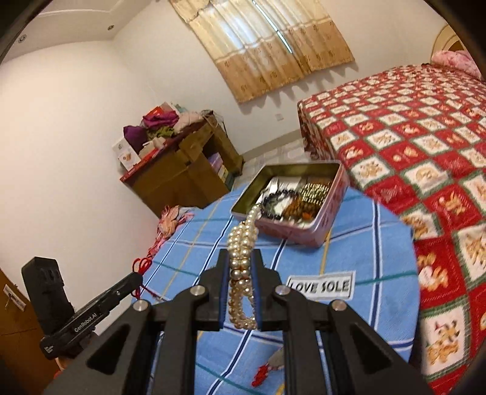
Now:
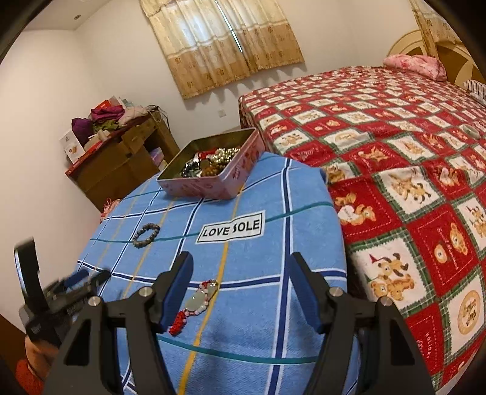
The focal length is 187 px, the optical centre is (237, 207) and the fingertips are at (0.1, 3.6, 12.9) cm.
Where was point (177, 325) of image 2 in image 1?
[260, 378]
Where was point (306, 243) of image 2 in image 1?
[391, 315]
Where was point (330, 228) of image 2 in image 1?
[413, 300]
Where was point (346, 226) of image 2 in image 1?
[423, 292]
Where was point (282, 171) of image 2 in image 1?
[373, 224]
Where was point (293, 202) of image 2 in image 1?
[384, 267]
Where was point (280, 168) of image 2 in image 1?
[370, 219]
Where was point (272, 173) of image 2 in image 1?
[362, 224]
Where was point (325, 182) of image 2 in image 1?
[412, 241]
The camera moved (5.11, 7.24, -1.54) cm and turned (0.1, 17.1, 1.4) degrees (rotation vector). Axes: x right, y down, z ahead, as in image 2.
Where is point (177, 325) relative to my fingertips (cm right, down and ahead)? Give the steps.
Same point in image 1: (260, 378)
Lens distortion: too large to triangulate
Estimated depth ~ 16.0 cm
Right of the camera ~ -6.3 cm
Down from the camera ~ 12.4 cm
From the fingertips = (right, down, depth) - fingertips = (-6.3, 12.4, 16.0) - (0.1, 3.6, 12.9) = (-6.4, 8.8, 3.1) cm
Would the fingertips close on that exact spot? no
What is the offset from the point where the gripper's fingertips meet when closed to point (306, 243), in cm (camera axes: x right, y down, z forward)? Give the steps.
Same point in image 1: (391, 315)
Lens distortion: too large to triangulate
Estimated depth ~ 17.4 cm
Right of the camera ~ 6.9 cm
Down from the camera ~ 3.6 cm
From the fingertips = (right, down, depth) - fingertips = (6.9, 3.6, 17.4) - (0.1, 3.6, 12.9) = (6.8, 0.0, 4.5) cm
Would the fingertips close on that exact spot? no
